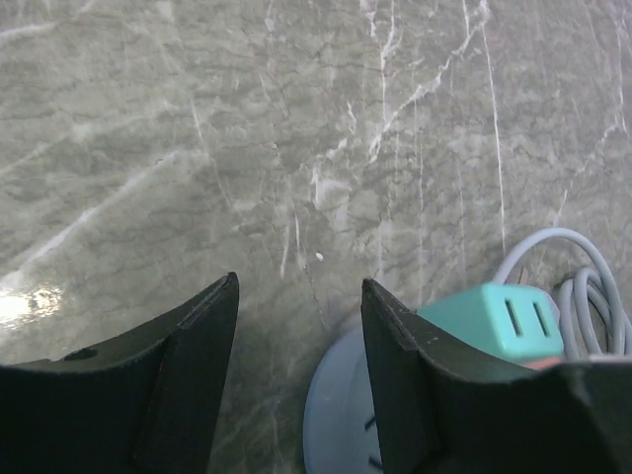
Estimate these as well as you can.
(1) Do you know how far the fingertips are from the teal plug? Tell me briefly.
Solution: The gap is 7.2 cm.
